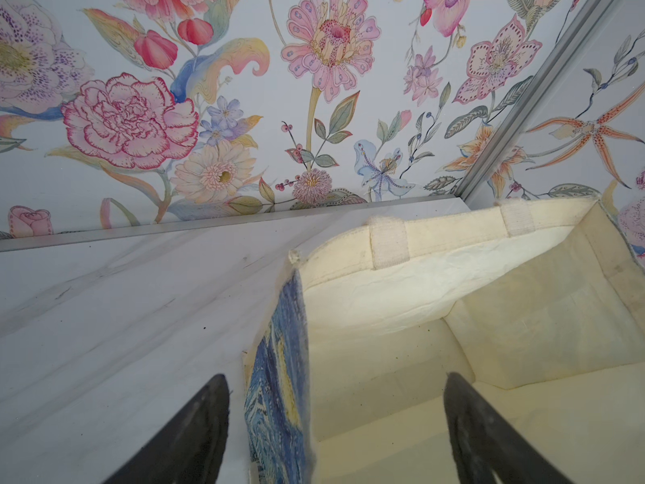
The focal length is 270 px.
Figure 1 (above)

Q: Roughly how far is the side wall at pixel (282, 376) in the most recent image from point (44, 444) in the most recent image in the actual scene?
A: 12.7 in
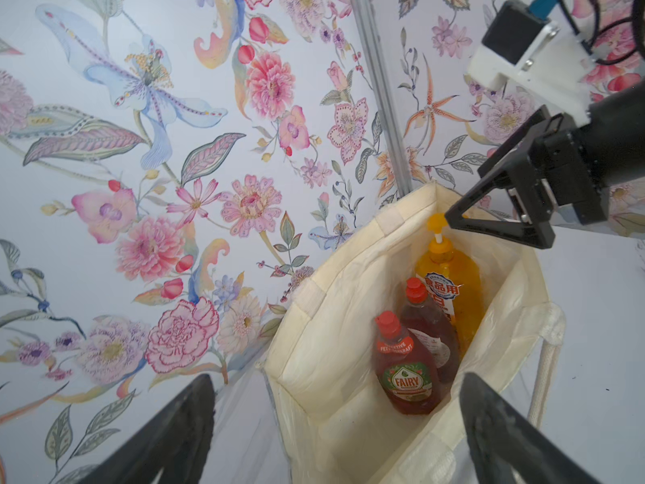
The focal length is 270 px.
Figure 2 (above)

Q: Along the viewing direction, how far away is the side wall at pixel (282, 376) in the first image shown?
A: 5.7 in
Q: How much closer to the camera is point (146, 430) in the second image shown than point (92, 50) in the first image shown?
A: 9.3 in
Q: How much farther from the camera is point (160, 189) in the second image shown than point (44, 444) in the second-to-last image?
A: 9.0 in
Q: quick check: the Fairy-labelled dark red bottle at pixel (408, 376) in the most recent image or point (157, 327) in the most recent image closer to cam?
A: The Fairy-labelled dark red bottle at pixel (408, 376) in the most recent image
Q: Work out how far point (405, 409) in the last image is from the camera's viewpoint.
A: 17.1 in
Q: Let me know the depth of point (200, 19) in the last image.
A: 20.0 in
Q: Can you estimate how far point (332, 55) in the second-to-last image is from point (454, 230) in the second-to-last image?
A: 12.9 in
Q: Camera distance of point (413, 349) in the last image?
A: 14.9 in
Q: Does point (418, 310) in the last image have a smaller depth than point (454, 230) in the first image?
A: Nope
